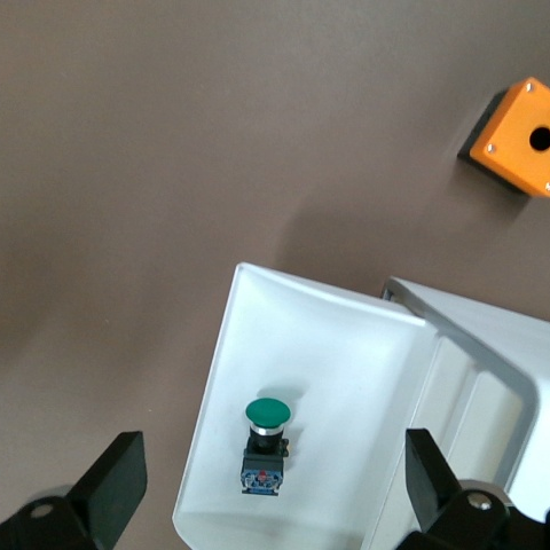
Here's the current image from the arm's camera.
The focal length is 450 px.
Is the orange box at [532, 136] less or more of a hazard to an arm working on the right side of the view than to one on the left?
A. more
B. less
A. more
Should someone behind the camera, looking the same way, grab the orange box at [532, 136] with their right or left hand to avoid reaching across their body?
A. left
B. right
B. right
